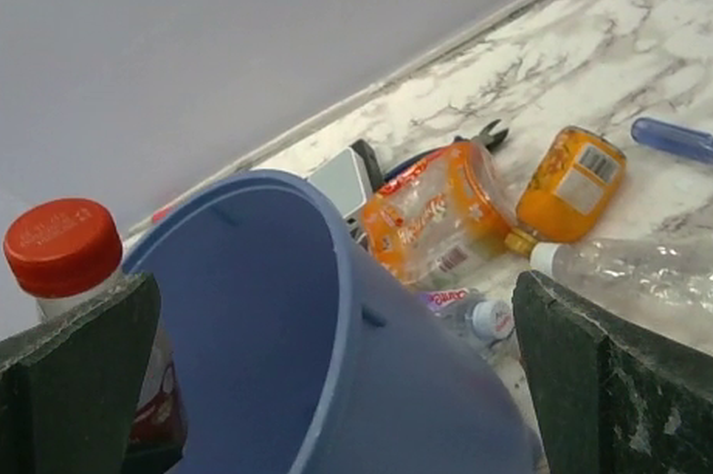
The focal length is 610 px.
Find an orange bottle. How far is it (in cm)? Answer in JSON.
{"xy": [577, 177], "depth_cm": 49.1}
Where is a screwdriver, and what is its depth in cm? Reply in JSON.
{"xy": [670, 138], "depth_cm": 49.9}
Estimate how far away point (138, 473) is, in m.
0.272
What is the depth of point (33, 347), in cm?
9.8
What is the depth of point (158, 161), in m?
0.986
